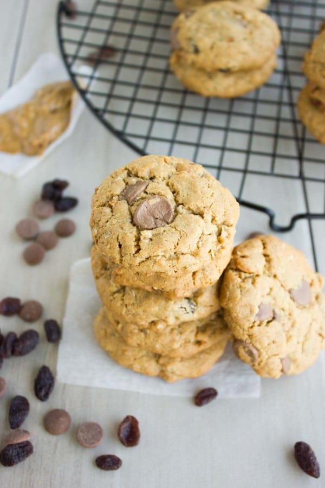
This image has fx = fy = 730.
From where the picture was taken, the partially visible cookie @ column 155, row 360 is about three hundred ninety-seven millimetres away.
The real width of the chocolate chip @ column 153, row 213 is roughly nineteen millimetres.
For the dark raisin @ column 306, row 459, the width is ten millimetres.
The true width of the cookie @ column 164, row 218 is sixty-six millimetres.
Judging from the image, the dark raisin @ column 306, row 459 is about twenty-one millimetres long.
